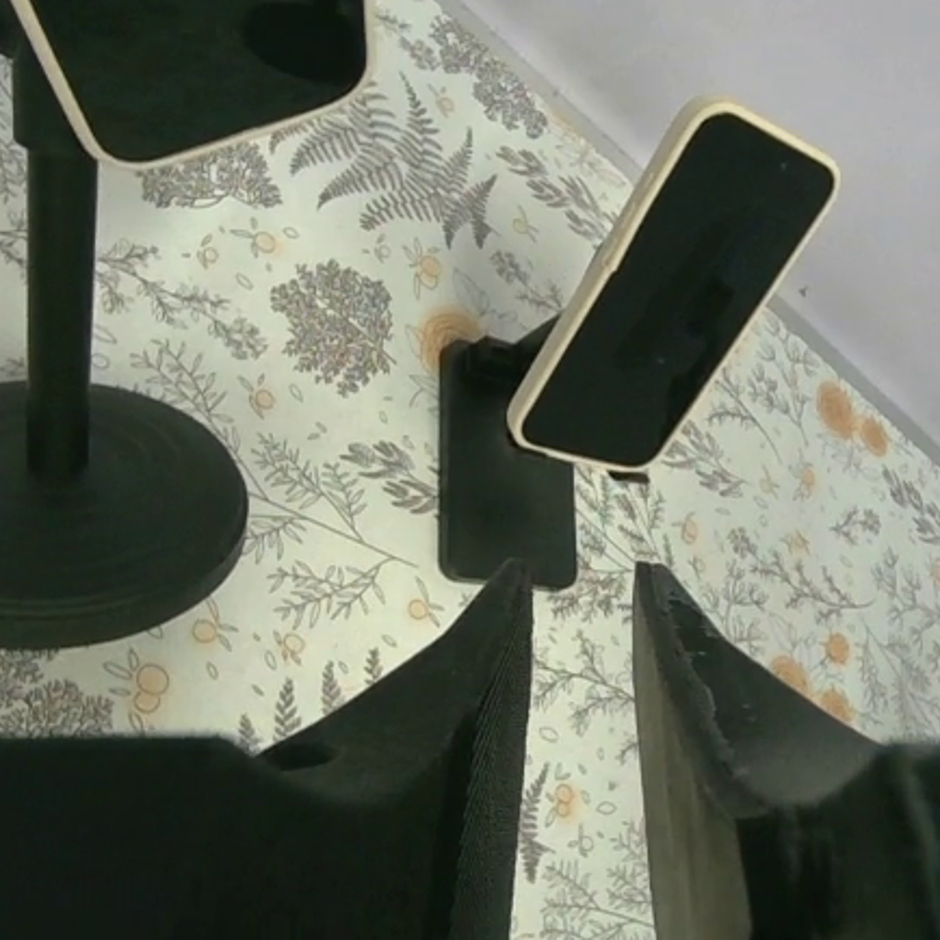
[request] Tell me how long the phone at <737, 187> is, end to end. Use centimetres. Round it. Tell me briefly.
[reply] The longest visible dimension of the phone at <737, 187> is 15 centimetres.
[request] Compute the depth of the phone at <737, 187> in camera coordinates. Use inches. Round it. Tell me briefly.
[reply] The phone at <737, 187> has a depth from the camera of 13 inches.
